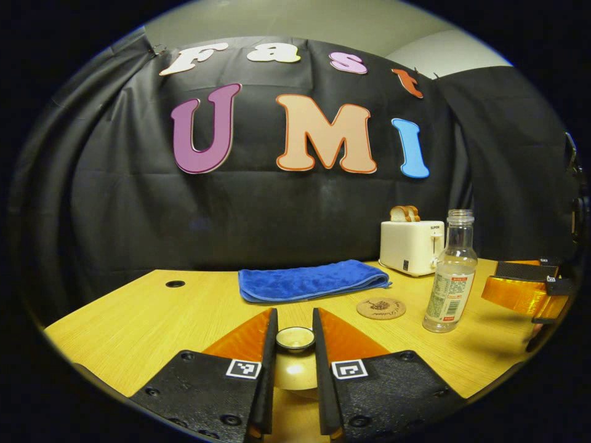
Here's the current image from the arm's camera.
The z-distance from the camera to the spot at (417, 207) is 0.637 metres.
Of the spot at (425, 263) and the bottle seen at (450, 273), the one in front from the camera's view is the bottle seen at (450, 273).
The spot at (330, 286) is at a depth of 0.381 metres.
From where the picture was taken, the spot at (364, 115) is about 0.606 metres away.
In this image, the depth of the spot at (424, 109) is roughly 0.682 metres.
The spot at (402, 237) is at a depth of 0.494 metres.
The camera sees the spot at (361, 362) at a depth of 0.065 metres.
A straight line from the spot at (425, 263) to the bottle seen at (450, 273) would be 0.287 metres long.
